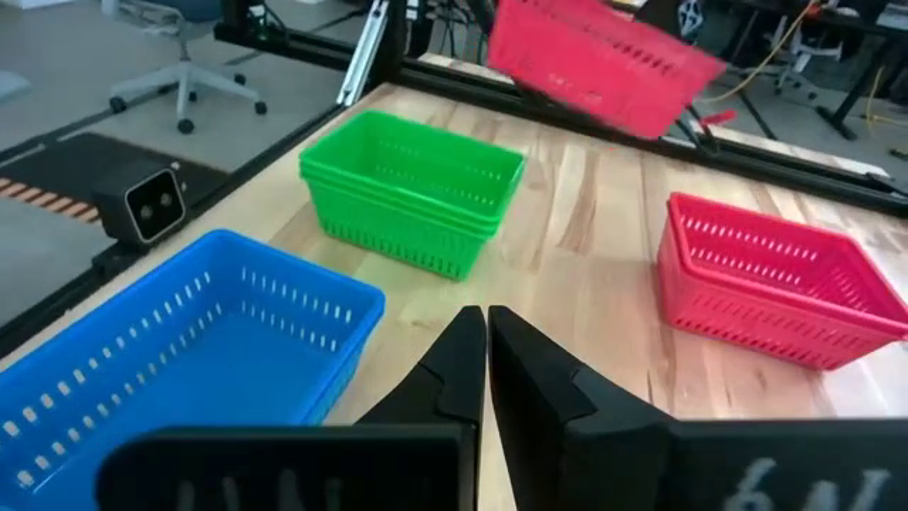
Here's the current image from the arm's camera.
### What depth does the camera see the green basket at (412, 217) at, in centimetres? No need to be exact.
33 cm

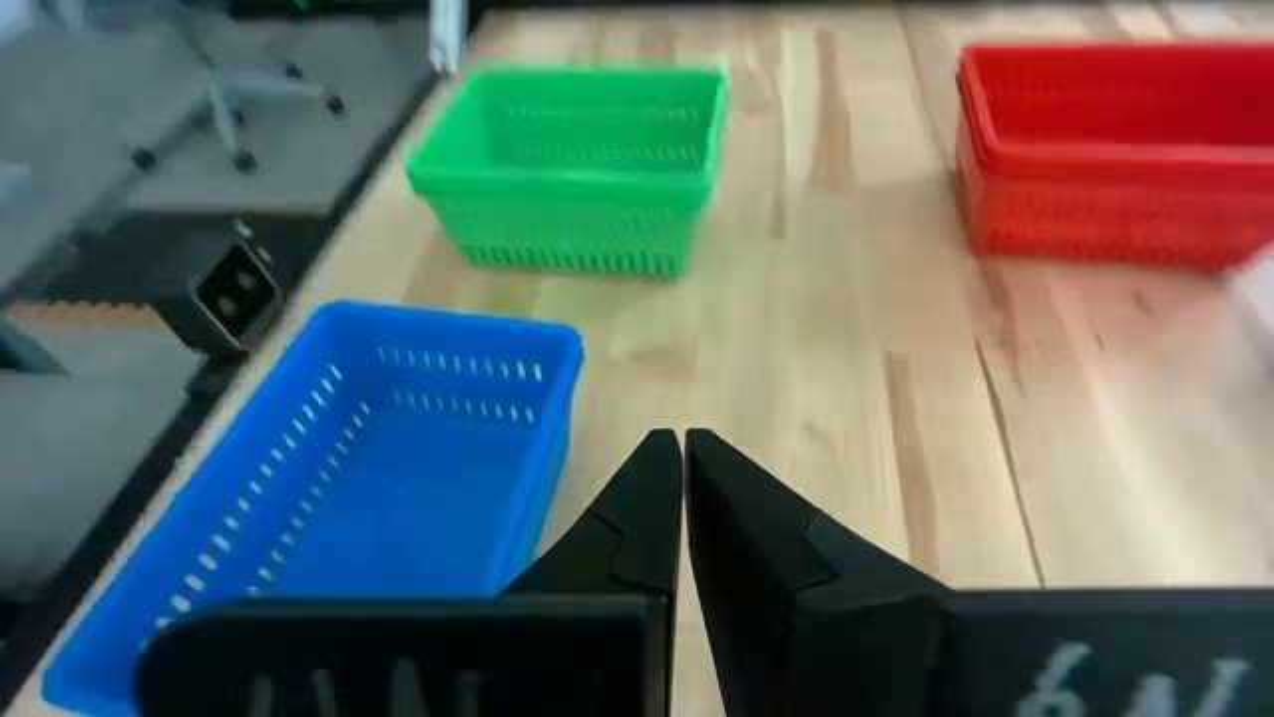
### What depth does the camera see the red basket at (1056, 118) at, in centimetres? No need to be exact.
37 cm

